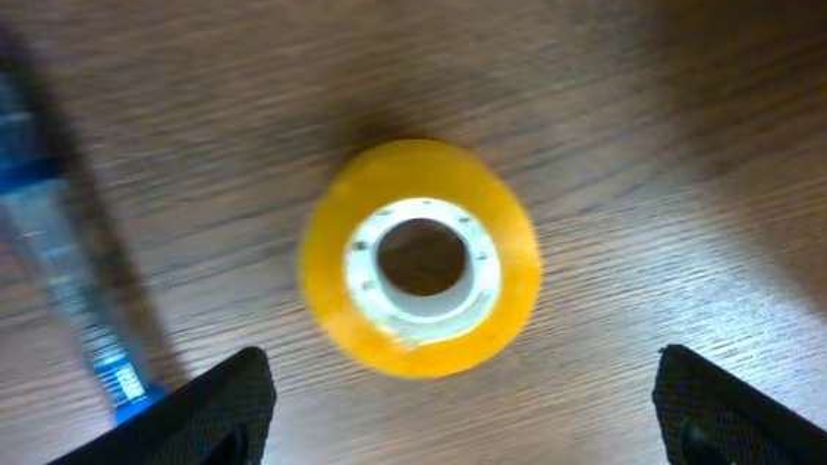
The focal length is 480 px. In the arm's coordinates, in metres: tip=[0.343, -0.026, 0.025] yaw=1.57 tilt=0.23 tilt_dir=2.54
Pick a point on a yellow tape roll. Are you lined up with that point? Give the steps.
Yellow tape roll: at (421, 260)
Spot straight below the gripper: (456, 325)
Offset right in the picture: about -0.007 m
Offset up in the picture: about 0.009 m
Picture right, in the arm's axes = (cos(yaw), sin(yaw)) = (cos(1.57), sin(1.57)) = (0.001, 1.000)
Picture up, in the arm's axes = (-sin(yaw), cos(yaw)) = (-1.000, 0.001)
Move = offset right * picture right + offset up * picture up = -0.007 * (0.001, 1.000) + 0.009 * (-1.000, 0.001) = (-0.009, -0.007) m
Goal = tip + move = (0.343, -0.026) + (-0.009, -0.007) = (0.334, -0.033) m
Distance to move = sqrt((-0.009)^2 + (-0.007)^2) = 0.011 m
Lined up (within 0.02 m)? 0.011 < 0.02, so yes
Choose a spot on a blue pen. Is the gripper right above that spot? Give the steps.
Blue pen: at (66, 282)
Spot straight below the gripper: (456, 325)
Offset right in the picture: about -0.087 m
Offset up in the picture: about 0.012 m
Picture right, in the arm's axes = (cos(yaw), sin(yaw)) = (cos(1.57), sin(1.57)) = (0.001, 1.000)
Picture up, in the arm's axes = (-sin(yaw), cos(yaw)) = (-1.000, 0.001)
Move = offset right * picture right + offset up * picture up = -0.087 * (0.001, 1.000) + 0.012 * (-1.000, 0.001) = (-0.012, -0.087) m
Goal = tip + move = (0.343, -0.026) + (-0.012, -0.087) = (0.331, -0.113) m
Distance to move = sqrt((-0.012)^2 + (-0.087)^2) = 0.088 m
Lined up (within 0.02 m)? 0.088 >= 0.02, so no
